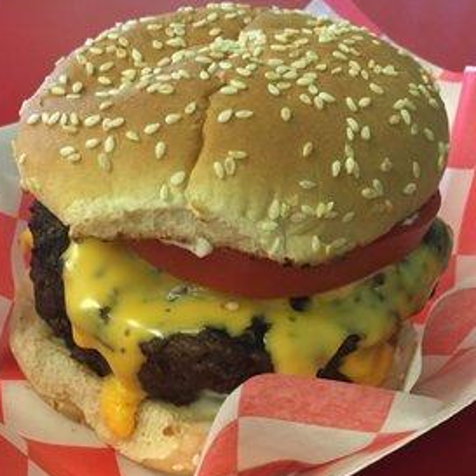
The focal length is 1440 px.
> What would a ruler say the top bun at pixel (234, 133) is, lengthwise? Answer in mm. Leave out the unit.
105
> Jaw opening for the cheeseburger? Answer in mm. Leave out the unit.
113
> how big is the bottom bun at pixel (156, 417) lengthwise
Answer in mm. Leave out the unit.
101
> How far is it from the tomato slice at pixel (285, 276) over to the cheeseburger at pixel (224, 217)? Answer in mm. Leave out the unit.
24
